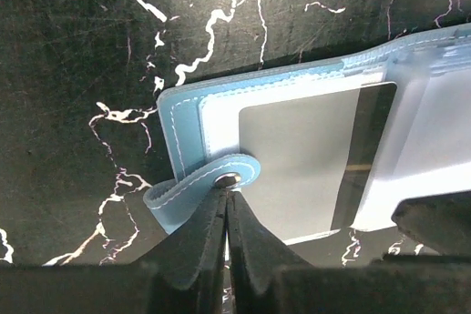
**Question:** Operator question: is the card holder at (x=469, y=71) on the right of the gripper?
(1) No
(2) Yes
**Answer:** (2)

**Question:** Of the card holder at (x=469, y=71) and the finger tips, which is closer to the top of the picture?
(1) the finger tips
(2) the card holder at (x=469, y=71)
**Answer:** (2)

